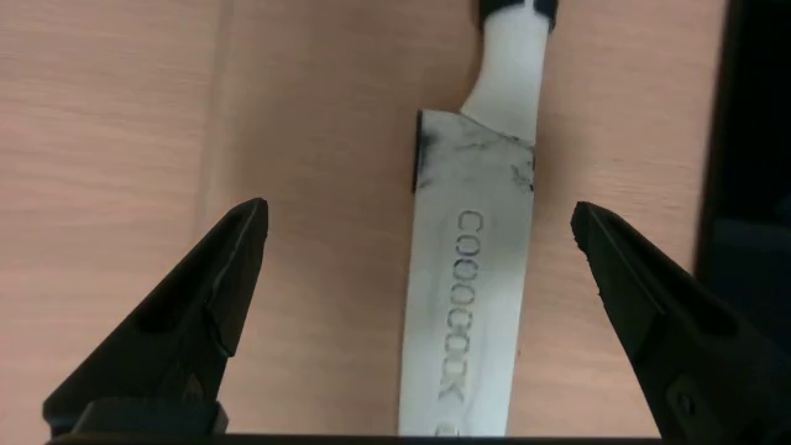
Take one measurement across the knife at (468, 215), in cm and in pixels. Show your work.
Actual size ≈ 4.5 cm
Edges: (414, 210), (532, 223)
Apparent size = sqrt((532 - 414)^2 + (223 - 210)^2) = 119 px
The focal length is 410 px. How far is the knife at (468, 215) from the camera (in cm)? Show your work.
Depth = focal length * actual size / apparent size = 410 * 4.5 / 119 = 15.5 cm
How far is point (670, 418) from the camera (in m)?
0.082
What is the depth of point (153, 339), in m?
0.071
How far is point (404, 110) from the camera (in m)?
0.168
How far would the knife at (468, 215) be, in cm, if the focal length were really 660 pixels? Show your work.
Depth = focal length * actual size / apparent size = 660 * 4.5 / 119 = 25.0 cm
